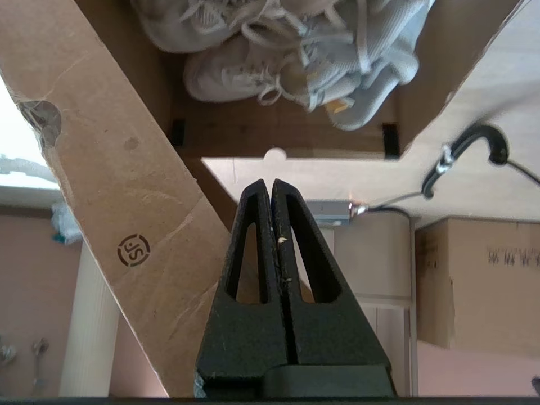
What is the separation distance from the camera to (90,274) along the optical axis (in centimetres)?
110.9

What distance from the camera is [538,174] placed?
795mm

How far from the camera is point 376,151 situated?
441mm

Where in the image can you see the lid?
[114,169]

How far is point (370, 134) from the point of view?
17.46 inches

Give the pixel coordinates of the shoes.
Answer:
[283, 62]

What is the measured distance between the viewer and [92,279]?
1102 mm
